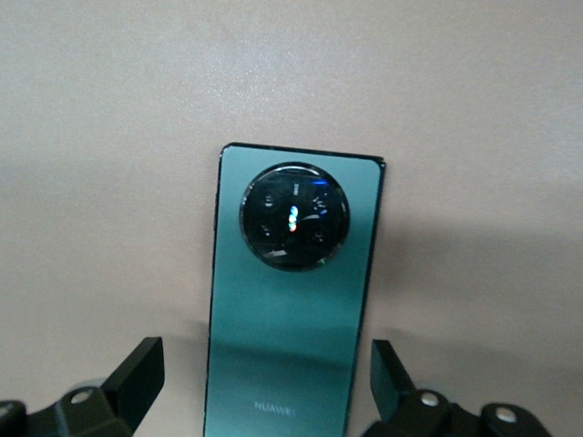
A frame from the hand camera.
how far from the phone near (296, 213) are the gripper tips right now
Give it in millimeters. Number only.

65

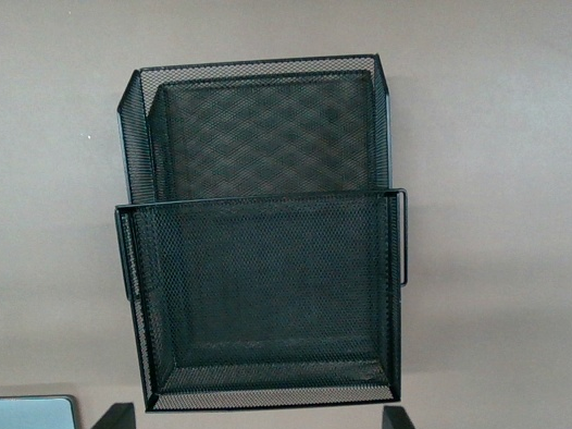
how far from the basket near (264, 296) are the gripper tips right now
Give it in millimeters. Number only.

367

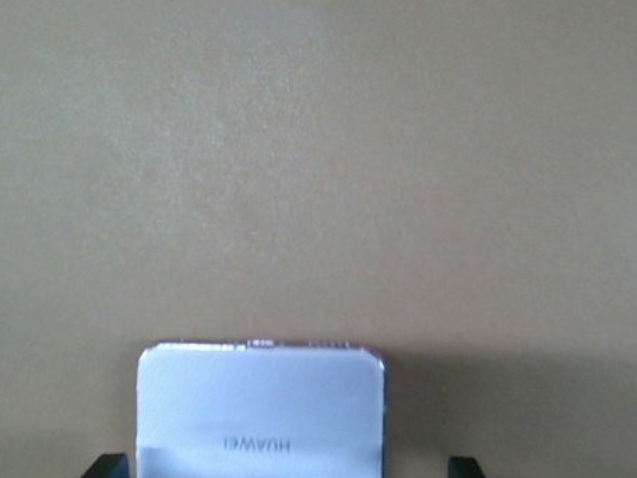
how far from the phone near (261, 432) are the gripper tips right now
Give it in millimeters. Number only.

23

